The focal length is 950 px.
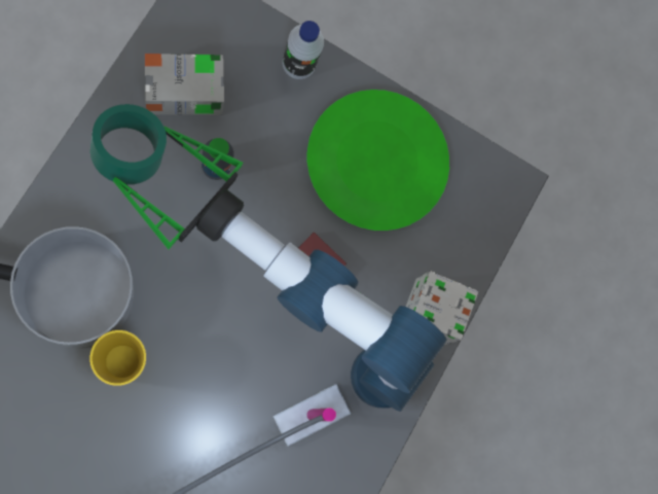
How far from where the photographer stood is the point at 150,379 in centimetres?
144.9

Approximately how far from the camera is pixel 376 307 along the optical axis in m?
1.236

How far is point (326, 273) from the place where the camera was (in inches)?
49.37

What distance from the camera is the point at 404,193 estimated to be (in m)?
1.555

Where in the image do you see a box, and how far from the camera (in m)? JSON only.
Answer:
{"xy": [184, 83], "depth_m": 1.466}

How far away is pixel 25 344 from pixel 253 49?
1.938 feet

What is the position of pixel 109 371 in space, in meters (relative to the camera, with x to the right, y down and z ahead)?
(-0.332, 0.187, 1.438)

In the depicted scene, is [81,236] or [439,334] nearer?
[439,334]

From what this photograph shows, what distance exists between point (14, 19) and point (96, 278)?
0.960 m

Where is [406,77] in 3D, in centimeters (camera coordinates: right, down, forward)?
(18.5, -40.3, 226.9)

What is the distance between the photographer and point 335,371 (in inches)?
58.78

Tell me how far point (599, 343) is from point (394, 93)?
3.167 ft

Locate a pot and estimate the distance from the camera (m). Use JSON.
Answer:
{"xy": [71, 286], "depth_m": 1.451}

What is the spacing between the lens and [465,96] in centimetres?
228.3

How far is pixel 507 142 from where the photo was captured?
2278mm

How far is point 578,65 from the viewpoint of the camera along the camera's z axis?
2.342 metres

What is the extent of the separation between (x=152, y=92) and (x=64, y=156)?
0.578 feet

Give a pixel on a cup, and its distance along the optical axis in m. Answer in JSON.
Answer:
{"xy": [117, 357], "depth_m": 1.443}

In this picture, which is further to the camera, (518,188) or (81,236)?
(518,188)

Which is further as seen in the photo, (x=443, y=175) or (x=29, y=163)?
(x=29, y=163)
